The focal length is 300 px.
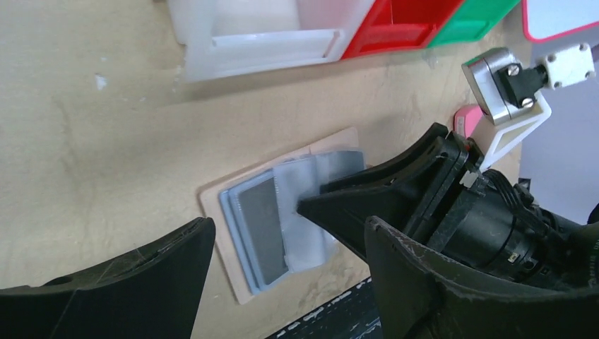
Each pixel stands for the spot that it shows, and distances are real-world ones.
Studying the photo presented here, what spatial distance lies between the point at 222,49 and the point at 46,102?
9.6 centimetres

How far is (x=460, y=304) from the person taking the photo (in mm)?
61

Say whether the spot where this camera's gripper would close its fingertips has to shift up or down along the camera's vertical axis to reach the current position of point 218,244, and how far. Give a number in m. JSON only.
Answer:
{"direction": "down", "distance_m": 0.030}

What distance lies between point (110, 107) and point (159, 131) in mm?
29

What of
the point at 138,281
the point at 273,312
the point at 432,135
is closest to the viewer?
the point at 138,281

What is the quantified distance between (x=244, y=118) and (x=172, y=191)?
73mm

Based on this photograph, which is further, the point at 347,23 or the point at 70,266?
the point at 347,23

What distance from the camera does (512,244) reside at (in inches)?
7.44

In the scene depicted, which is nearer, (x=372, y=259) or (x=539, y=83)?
(x=372, y=259)

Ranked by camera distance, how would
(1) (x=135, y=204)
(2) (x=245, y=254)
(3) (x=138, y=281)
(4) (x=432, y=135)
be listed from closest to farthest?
1. (3) (x=138, y=281)
2. (1) (x=135, y=204)
3. (4) (x=432, y=135)
4. (2) (x=245, y=254)

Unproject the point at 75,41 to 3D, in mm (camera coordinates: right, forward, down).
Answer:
(-122, 160, -70)

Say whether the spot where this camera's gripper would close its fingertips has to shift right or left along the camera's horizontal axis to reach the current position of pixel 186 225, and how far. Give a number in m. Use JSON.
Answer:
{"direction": "left", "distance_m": 0.041}

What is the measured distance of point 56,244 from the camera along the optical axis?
0.553 ft

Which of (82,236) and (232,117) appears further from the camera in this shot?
(232,117)

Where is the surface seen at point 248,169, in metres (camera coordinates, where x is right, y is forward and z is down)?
(-0.043, 0.236, -0.003)

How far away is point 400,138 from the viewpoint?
1.154 ft

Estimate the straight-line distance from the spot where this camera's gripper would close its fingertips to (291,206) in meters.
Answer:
0.104

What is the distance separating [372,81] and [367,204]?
149mm

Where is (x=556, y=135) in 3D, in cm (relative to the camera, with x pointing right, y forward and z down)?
(48.6, 57.9, -7.0)

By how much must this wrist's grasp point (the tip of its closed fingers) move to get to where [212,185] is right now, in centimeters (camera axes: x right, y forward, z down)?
(-5.9, 7.2, -1.6)

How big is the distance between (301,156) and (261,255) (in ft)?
0.290

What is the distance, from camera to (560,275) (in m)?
0.181

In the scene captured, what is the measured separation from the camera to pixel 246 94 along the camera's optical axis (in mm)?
226

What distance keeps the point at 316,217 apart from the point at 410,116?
0.638 feet

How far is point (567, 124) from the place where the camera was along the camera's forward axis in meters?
0.560

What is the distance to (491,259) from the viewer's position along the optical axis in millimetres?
195

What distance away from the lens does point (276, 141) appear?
248 millimetres
